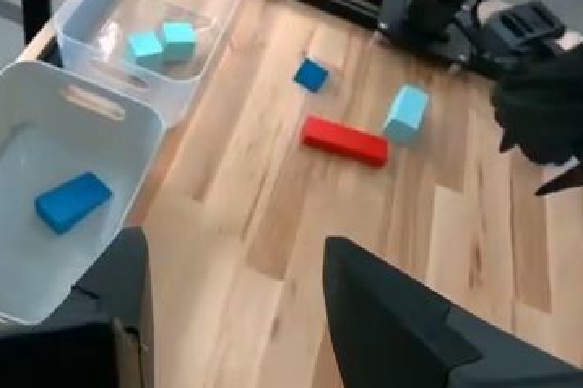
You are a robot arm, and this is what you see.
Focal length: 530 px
In a frame centered on the red block at pixel (328,135) with image x pointing right, is the x coordinate of the teal block at pixel (181,36) negative or positive? Answer: negative
If a visual-servo error is the red block at pixel (328,135)'s pixel position minus the blue block at pixel (64,205)'s, does the x part of that error point right or left? Answer: right
Cropping away the lower part of the picture bit by bit, which of the red block at pixel (328,135) or the blue block at pixel (64,205) is the last to remain? Answer: the red block
If you pull the teal block at pixel (181,36) toward the centre of the photo, on which side of it are you, right or left? Answer: right
For the blue block at pixel (64,205) to come early in a sideways sweep across the picture, which side should the sweep start on, right or left? Answer: left
